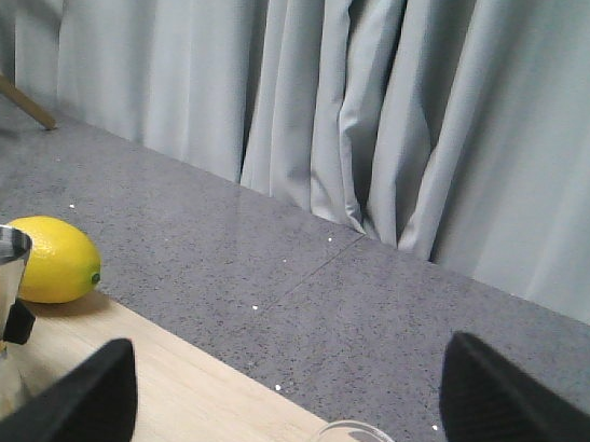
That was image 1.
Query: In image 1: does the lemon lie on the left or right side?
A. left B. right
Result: A
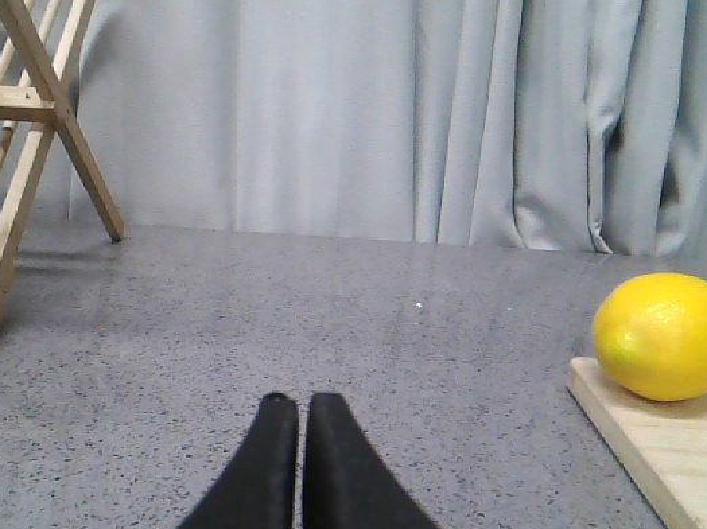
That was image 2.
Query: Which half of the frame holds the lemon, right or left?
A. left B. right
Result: B
